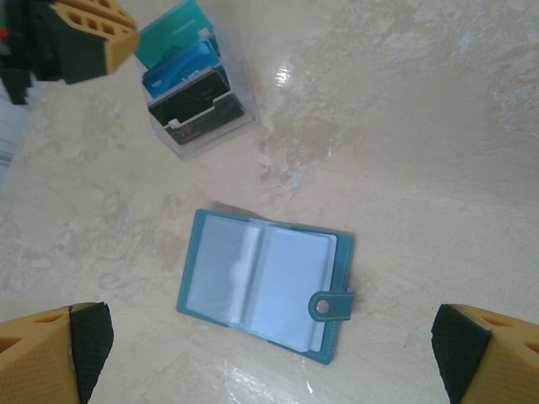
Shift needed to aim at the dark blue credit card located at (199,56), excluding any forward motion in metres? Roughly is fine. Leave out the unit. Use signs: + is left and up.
[0.07, 0.05]
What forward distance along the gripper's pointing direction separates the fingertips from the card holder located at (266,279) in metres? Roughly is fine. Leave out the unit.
0.16
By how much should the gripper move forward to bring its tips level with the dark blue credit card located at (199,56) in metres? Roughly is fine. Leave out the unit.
0.30
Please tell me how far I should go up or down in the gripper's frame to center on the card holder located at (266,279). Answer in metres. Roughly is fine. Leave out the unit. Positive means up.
-0.12
